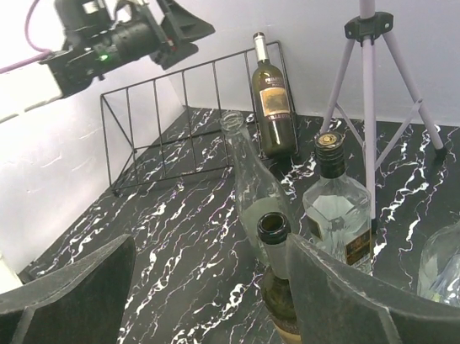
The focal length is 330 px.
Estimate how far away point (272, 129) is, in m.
0.734
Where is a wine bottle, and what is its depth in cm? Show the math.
Location: (259, 194)
Edge pixels: (235, 193), (274, 176)
Span in the image = √((274 − 235)² + (193 − 176)²) = 43 px
Physical span ≈ 6.0 cm
Distance = focal length × physical span / span in the image = 330 × 6.0 / 43 = 46.0 cm
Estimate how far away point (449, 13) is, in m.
0.564
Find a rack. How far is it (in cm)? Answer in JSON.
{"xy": [131, 177], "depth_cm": 95.0}
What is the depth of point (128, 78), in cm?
98.8
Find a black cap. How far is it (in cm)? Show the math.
Location: (273, 226)
Edge pixels: (269, 212), (277, 244)
Span in the image = √((277 − 269)² + (244 − 212)²) = 33 px
Physical span ≈ 2.9 cm
Distance = focal length × physical span / span in the image = 330 × 2.9 / 33 = 29.0 cm
